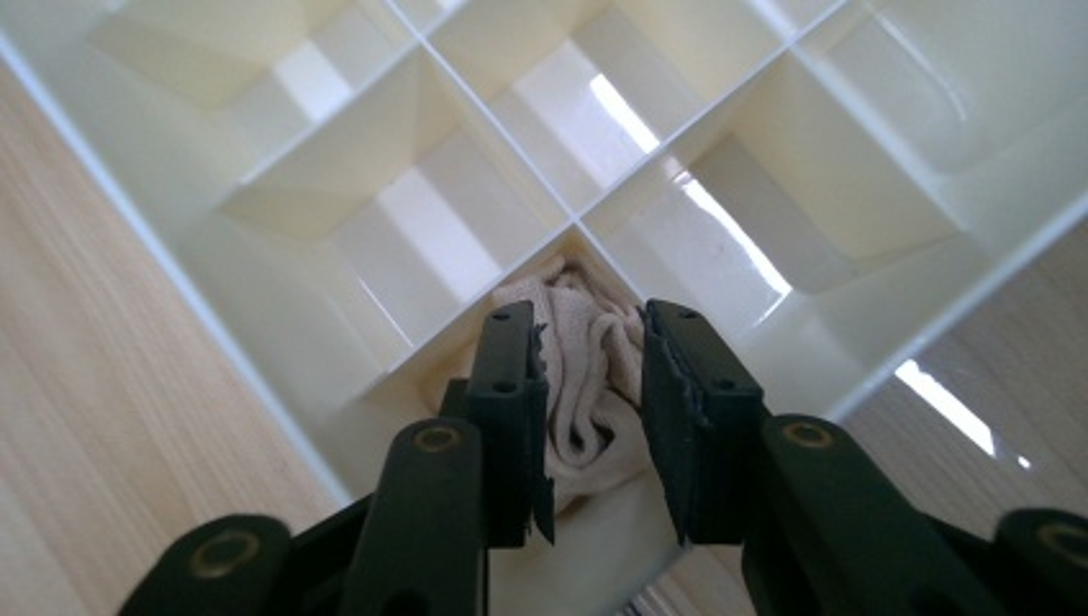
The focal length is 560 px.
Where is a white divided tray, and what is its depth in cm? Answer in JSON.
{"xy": [801, 160], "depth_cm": 15.2}
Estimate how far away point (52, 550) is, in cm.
17.8
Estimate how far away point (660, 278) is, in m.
0.170
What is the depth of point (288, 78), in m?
0.183
